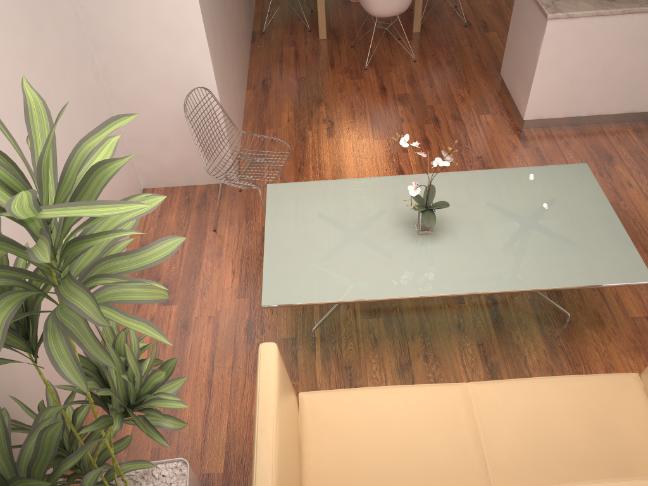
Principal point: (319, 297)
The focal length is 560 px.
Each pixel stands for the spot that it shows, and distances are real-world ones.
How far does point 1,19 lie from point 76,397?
1818mm

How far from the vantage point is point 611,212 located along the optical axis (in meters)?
2.95

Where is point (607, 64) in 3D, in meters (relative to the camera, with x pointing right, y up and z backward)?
(2.09, 1.69, -4.06)

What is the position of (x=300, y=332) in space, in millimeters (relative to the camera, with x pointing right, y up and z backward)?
(-111, -206, -3256)

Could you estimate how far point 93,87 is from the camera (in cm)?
343

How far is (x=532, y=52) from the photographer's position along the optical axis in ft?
13.5

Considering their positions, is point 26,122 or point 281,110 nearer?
point 26,122

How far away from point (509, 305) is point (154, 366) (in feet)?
7.07

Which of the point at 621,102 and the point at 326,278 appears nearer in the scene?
the point at 326,278

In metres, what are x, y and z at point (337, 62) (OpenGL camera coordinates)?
(0.17, 2.24, -5.34)

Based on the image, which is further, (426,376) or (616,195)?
(616,195)

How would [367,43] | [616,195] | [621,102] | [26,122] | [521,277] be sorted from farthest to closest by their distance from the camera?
1. [367,43]
2. [621,102]
3. [616,195]
4. [521,277]
5. [26,122]

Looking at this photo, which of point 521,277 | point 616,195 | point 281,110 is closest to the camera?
point 521,277

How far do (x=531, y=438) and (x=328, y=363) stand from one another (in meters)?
1.17

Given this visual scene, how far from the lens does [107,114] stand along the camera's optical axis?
3622mm

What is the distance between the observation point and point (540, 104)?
4284mm

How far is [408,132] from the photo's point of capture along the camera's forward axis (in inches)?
178

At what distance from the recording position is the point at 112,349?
155 cm

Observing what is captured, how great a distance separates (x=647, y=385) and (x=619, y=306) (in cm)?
93

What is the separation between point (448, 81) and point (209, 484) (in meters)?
4.02

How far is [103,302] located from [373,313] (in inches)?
78.1

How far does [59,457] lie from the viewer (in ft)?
7.09

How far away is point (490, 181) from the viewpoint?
10.4 ft
